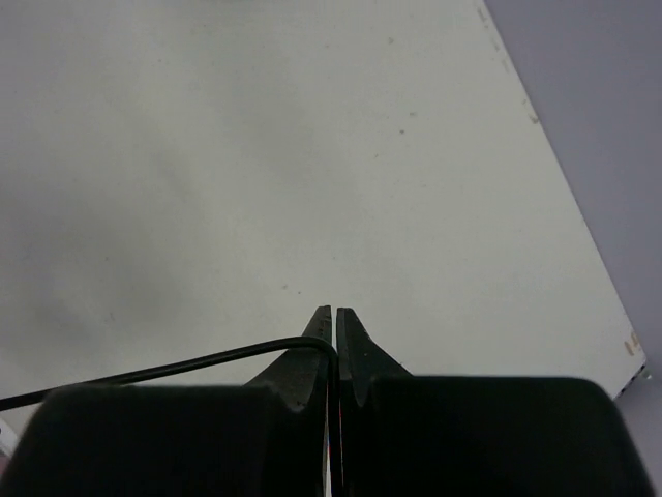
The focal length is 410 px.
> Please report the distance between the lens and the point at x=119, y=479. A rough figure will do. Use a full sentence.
The distance between the lens and the point at x=119, y=479 is 3 cm.
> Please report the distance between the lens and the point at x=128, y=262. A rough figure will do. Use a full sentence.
The distance between the lens and the point at x=128, y=262 is 38 cm.
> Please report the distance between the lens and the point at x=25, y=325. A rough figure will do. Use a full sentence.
The distance between the lens and the point at x=25, y=325 is 35 cm.
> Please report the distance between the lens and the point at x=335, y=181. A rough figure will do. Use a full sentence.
The distance between the lens and the point at x=335, y=181 is 46 cm.
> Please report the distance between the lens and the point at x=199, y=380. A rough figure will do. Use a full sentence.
The distance between the lens and the point at x=199, y=380 is 41 cm.
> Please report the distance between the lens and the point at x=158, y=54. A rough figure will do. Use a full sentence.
The distance between the lens and the point at x=158, y=54 is 39 cm.
